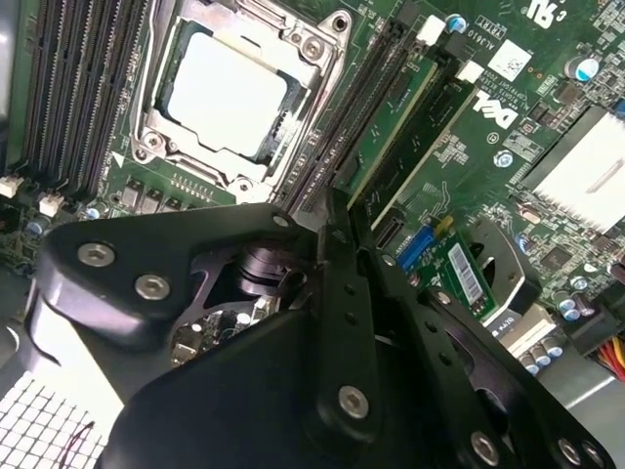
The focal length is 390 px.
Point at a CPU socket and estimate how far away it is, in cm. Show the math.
Location: (248, 73)
Edge pixels: (161, 54), (316, 117)
Size in pixels = √((316 - 161)² + (117 - 54)²) = 167 px
Real size ≈ 6.9 cm
Distance from the camera = focal length · real size / size in pixels = 390 · 6.9 / 167 = 16.1 cm
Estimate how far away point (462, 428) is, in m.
0.067
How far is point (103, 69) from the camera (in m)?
0.165
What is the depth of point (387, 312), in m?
0.105
